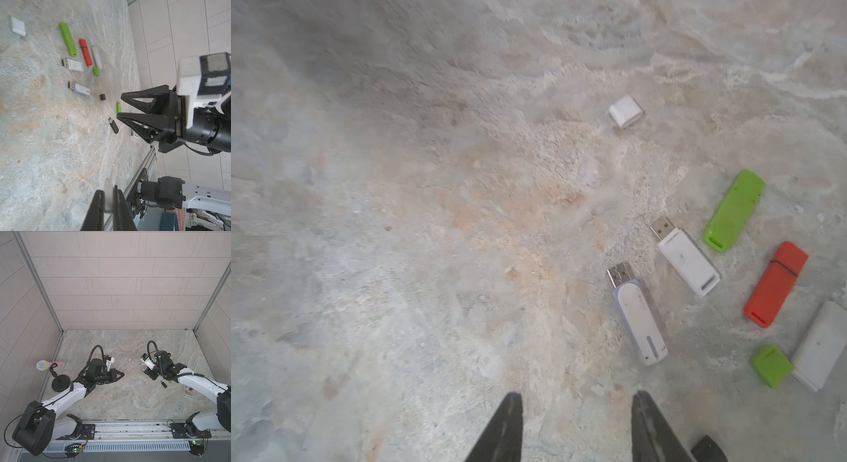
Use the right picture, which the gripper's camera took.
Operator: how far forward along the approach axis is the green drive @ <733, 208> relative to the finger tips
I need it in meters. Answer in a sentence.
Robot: The approach-axis offset between the TCP and the green drive @ <733, 208> is 0.131 meters.
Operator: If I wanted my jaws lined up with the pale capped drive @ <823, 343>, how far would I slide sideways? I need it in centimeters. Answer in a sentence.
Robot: The TCP must translate sideways to align with the pale capped drive @ <823, 343>, by 16.2 centimeters right.
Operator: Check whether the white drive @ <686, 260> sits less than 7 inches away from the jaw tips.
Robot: yes
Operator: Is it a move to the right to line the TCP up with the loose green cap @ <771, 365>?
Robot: yes
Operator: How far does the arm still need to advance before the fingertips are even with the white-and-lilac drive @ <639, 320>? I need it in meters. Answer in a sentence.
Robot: To be level with the white-and-lilac drive @ <639, 320>, the gripper must still advance 0.082 meters.
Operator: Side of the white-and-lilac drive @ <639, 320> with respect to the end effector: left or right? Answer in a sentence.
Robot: In the photo, the white-and-lilac drive @ <639, 320> is found to the right of the gripper.
